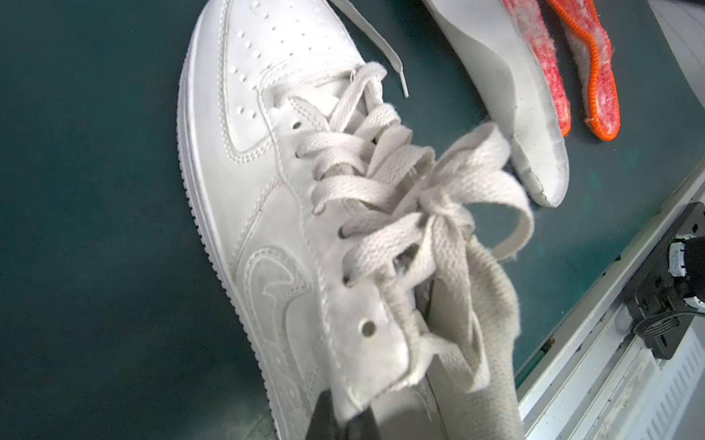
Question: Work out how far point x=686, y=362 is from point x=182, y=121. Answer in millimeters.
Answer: 465

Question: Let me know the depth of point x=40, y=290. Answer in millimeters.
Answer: 127

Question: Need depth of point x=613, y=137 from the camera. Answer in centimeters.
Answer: 33.2

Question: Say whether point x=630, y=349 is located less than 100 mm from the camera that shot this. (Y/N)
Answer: N

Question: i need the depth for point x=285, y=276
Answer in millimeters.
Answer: 112

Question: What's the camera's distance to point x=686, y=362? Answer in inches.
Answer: 12.1

